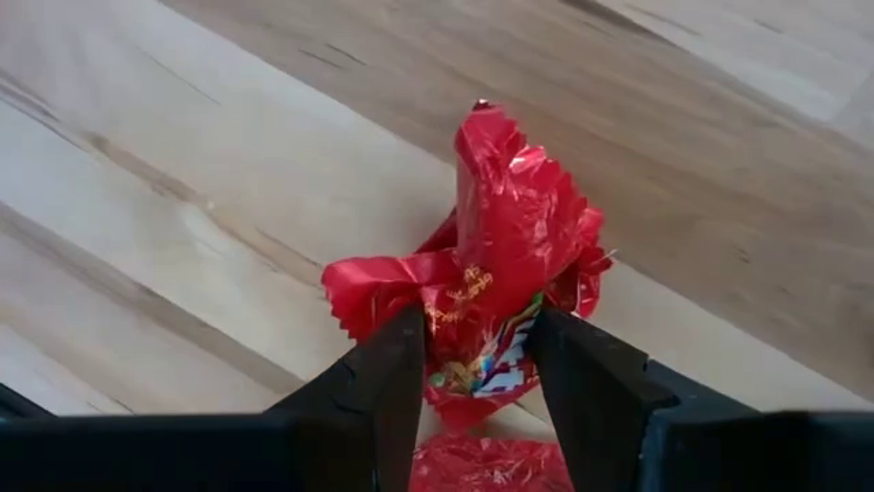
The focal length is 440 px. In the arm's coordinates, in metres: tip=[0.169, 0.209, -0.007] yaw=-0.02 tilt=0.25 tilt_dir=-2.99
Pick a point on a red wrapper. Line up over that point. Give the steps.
Red wrapper: pixel (511, 257)
Going straight down, the gripper lands at: (488, 321)
Gap right in the image: about 0.006 m
Gap up in the image: about 0.023 m
Image right, in the arm's axes = (cos(yaw), sin(yaw)) = (cos(-0.02), sin(-0.02)) = (1.000, -0.020)
Image up, in the arm's axes = (-sin(yaw), cos(yaw)) = (0.020, 1.000)
Move = gap right * image right + gap up * image up = 0.006 * (1.000, -0.020) + 0.023 * (0.020, 1.000) = (0.006, 0.023) m
Goal = tip + move = (0.169, 0.209) + (0.006, 0.023) = (0.175, 0.232) m
Length of the move = sqrt(0.006^2 + 0.023^2) = 0.024 m
Lined up before moving (within 0.02 m)? 0.024 >= 0.02, so no
